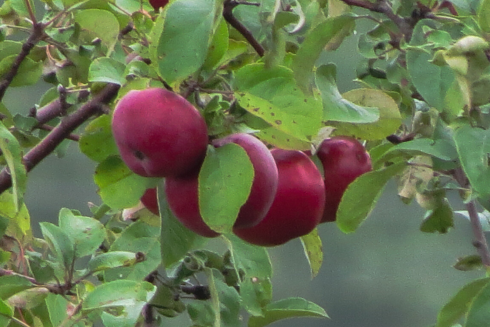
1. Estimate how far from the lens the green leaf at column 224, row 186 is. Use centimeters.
About 90.6 cm.
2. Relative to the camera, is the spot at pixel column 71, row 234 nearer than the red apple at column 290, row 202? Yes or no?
No.
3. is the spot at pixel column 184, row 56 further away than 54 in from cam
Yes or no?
No.
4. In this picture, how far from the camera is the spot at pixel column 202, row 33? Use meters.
About 0.897 m.
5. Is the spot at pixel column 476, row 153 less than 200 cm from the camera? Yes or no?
Yes.
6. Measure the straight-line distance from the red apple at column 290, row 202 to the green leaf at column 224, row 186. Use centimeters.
About 10.8 cm.
